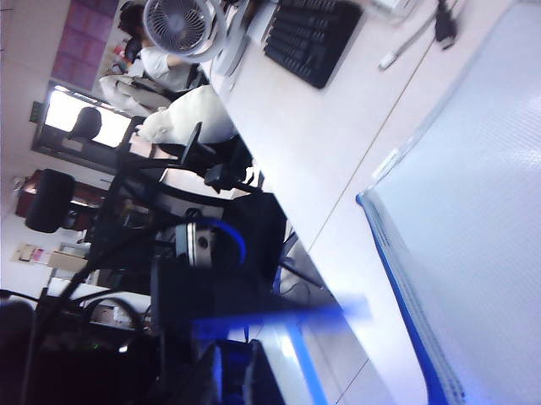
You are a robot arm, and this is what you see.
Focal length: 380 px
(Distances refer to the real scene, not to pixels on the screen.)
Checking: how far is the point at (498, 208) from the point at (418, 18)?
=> 278 mm
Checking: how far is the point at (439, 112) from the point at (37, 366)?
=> 384 mm
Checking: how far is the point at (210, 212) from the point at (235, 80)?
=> 844 mm
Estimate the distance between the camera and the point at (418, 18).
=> 462 mm
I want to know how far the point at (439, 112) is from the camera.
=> 385 mm
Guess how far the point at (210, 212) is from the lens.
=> 1896 mm
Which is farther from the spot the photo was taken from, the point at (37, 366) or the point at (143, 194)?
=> the point at (143, 194)
